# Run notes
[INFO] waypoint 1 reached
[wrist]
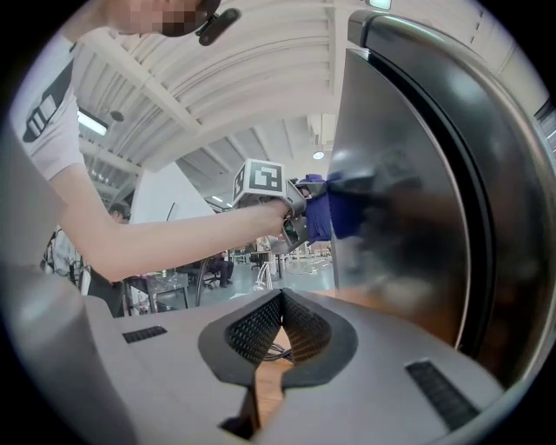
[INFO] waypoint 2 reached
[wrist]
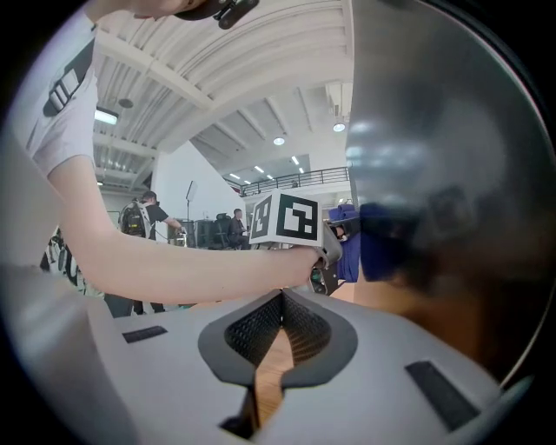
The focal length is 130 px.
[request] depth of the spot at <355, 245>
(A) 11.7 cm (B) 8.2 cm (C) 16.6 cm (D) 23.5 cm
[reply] D
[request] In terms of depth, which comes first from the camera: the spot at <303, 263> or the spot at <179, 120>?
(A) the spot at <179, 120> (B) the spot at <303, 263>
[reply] B
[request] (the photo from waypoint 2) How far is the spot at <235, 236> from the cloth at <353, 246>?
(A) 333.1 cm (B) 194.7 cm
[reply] A
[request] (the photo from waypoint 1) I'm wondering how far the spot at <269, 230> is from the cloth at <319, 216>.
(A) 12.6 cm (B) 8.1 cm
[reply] A
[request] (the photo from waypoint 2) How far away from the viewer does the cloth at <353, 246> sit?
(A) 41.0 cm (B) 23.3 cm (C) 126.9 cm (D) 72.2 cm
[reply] B
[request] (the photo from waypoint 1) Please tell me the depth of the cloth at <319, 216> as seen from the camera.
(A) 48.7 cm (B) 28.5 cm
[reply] B
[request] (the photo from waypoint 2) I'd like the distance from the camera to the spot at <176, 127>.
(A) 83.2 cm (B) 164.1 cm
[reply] B
